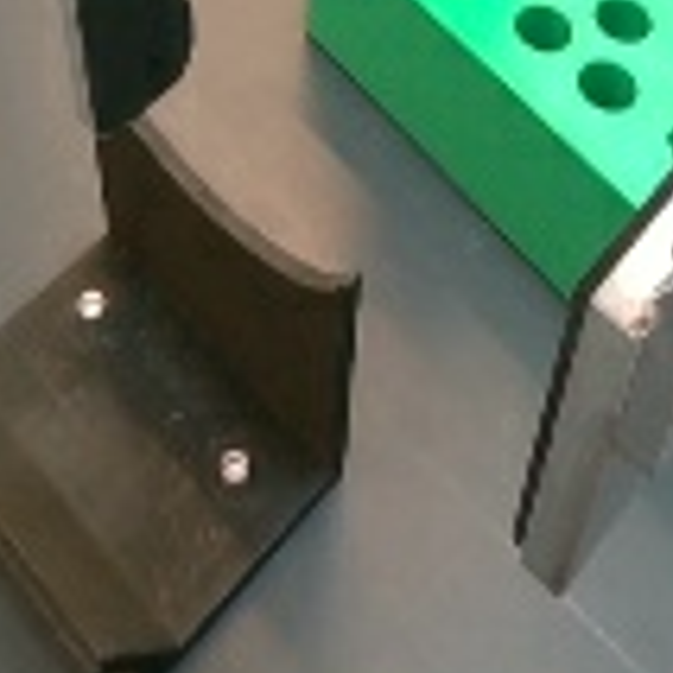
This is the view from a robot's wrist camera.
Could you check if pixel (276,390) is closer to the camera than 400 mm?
yes

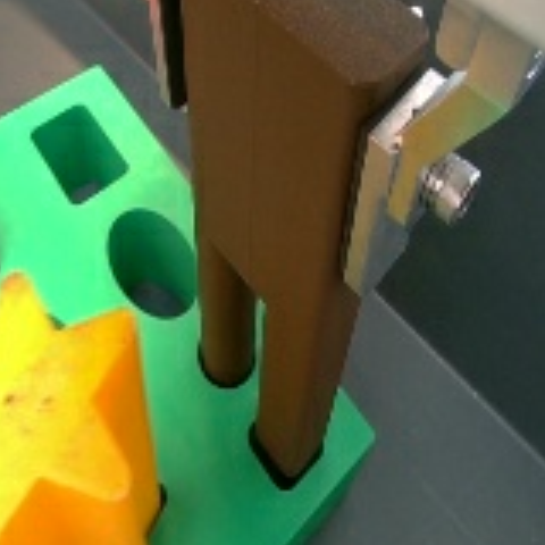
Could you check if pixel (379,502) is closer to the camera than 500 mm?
yes

